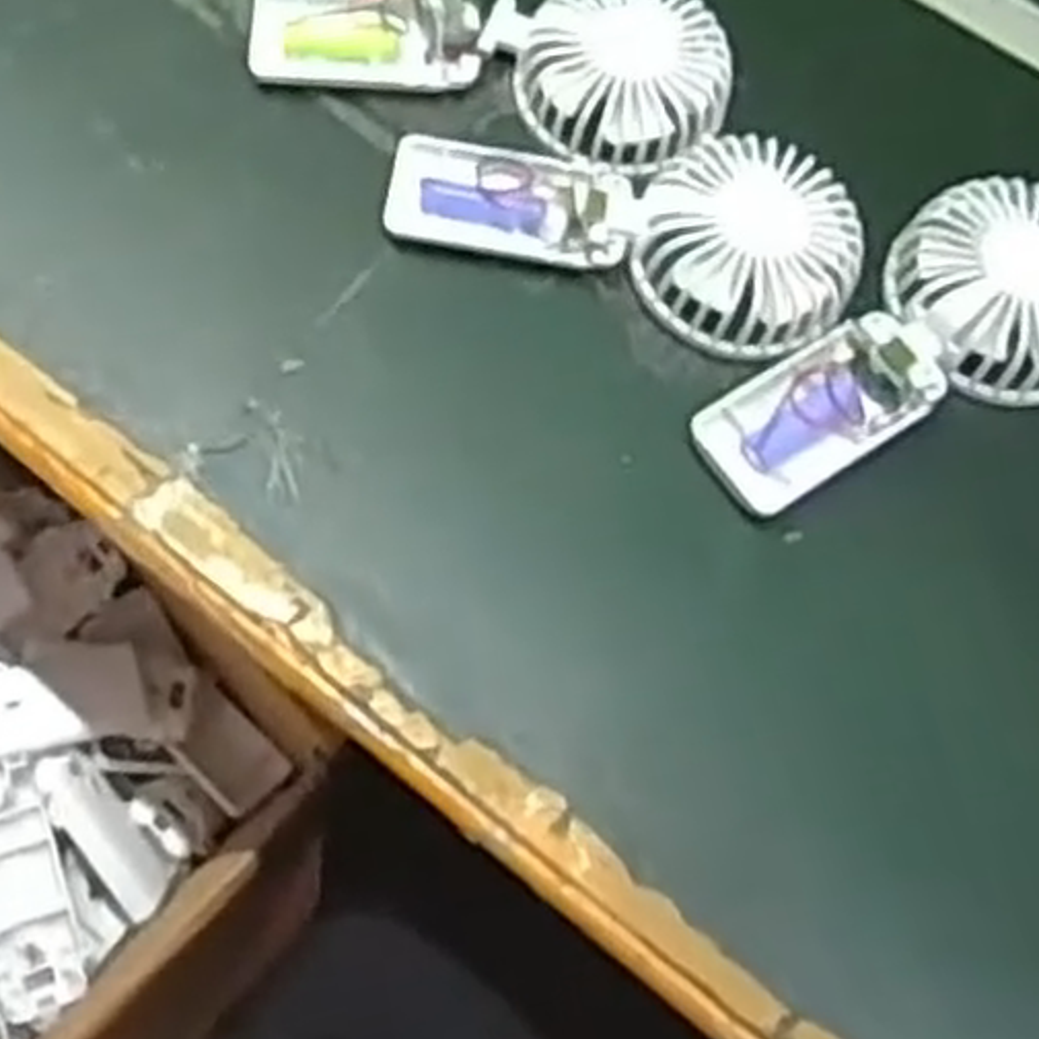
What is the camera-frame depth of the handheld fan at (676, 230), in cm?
60.1
